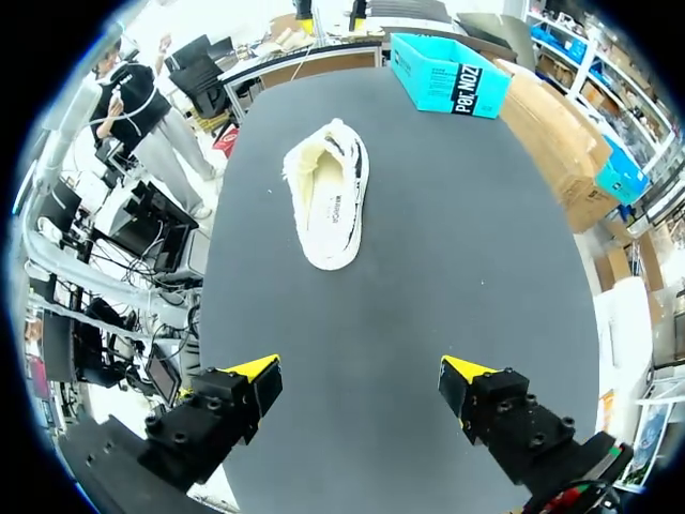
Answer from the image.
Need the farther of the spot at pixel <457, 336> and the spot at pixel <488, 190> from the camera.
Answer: the spot at pixel <488, 190>
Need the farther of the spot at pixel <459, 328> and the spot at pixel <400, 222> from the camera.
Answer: the spot at pixel <400, 222>
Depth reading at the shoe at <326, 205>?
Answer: ~307 millimetres
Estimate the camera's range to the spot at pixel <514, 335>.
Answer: ~254 millimetres
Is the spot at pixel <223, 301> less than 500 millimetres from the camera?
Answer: yes
